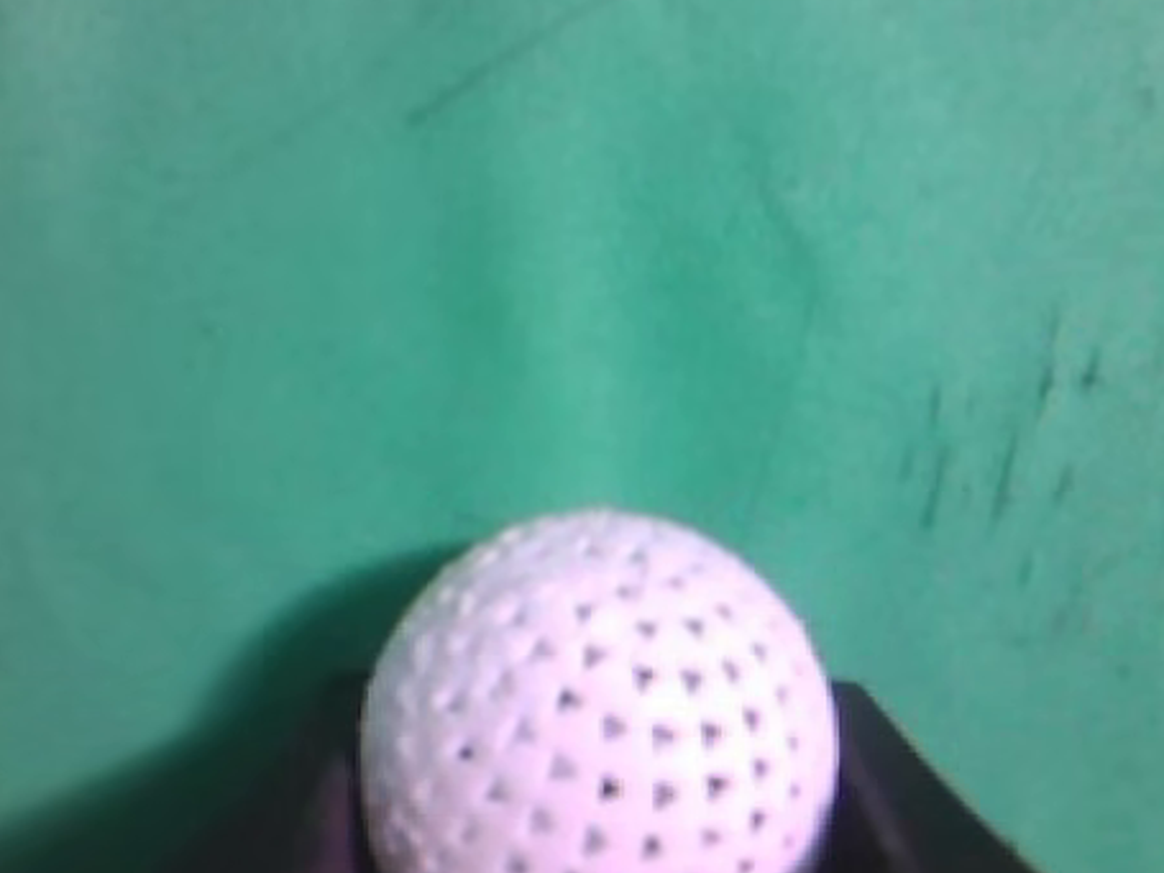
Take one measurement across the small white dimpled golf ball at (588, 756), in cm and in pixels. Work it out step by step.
Physical span ≈ 3.8 cm
Opposite edges: (383, 654), (809, 867)
Span in the image = √((809 − 383)² + (867 − 654)²) = 476 px
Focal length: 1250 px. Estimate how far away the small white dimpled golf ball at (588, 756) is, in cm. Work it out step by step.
Depth = focal length × physical span ÷ span in the image = 1250 × 3.8 ÷ 476 = 10.0 cm
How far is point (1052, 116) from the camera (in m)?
0.125
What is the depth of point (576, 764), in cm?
9.3
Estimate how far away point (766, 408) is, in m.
0.127
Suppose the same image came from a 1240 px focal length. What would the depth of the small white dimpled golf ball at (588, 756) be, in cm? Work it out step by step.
Depth = focal length × physical span ÷ span in the image = 1240 × 3.8 ÷ 476 = 9.9 cm
